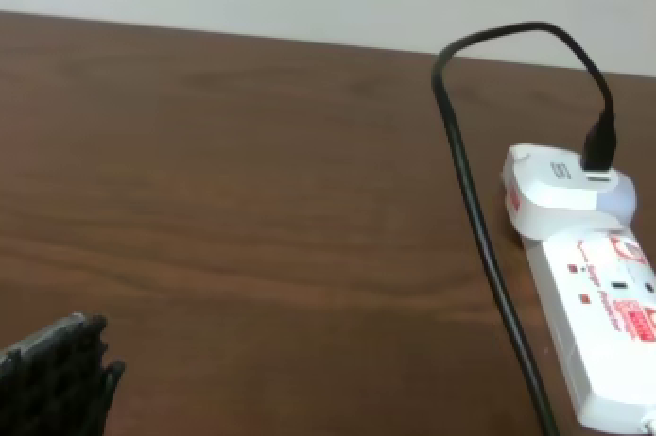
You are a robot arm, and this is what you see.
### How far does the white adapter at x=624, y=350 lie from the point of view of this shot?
About 27.5 cm

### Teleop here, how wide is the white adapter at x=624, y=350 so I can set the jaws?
About 6.0 cm

